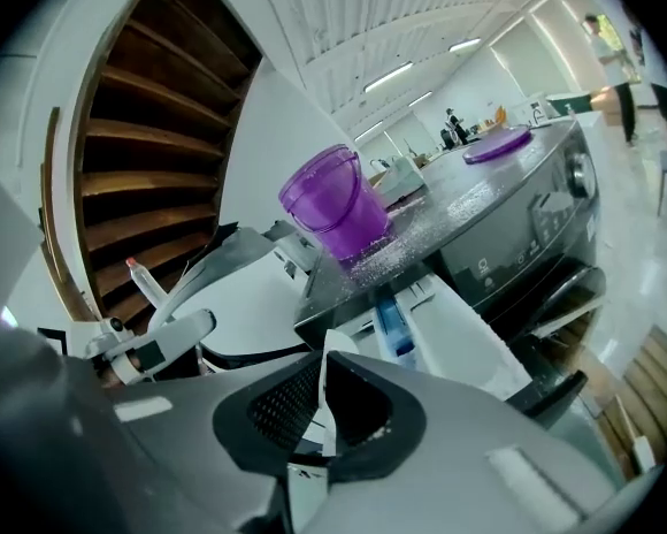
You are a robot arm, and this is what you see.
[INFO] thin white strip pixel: (x=323, y=398)
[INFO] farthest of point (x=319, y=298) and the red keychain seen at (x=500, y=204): Not in the image.
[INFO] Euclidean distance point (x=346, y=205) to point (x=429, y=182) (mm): 243
